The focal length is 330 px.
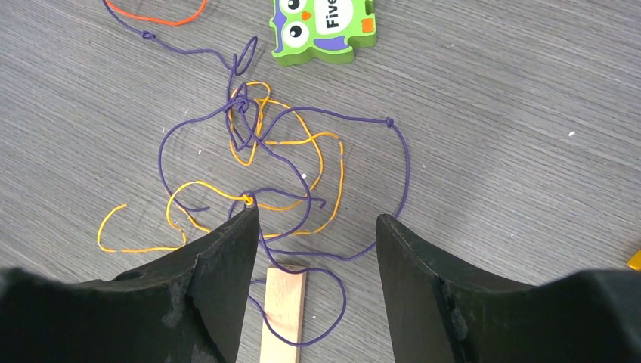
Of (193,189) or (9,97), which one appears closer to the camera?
(193,189)

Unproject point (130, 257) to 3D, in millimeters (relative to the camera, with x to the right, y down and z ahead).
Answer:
(-148, 58, 249)

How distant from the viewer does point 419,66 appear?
21.9 cm

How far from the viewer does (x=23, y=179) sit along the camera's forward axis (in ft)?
0.876

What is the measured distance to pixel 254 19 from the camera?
238mm

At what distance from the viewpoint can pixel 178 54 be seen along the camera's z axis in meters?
0.247

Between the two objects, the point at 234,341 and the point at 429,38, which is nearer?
the point at 234,341

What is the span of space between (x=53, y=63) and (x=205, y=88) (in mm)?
138

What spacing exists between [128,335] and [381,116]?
0.641 feet

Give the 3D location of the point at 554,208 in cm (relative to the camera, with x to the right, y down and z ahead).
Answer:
(14.6, 1.6, 20.3)

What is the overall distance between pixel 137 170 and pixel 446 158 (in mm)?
227

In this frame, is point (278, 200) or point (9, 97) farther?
point (9, 97)

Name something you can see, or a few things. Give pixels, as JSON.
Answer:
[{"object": "cables", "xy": [257, 144]}]

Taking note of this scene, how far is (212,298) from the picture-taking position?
8.9 cm

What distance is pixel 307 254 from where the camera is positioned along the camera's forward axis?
22.1 centimetres

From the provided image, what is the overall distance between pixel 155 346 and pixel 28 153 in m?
0.299

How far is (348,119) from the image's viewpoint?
225 millimetres

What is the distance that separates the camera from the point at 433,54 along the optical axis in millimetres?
217
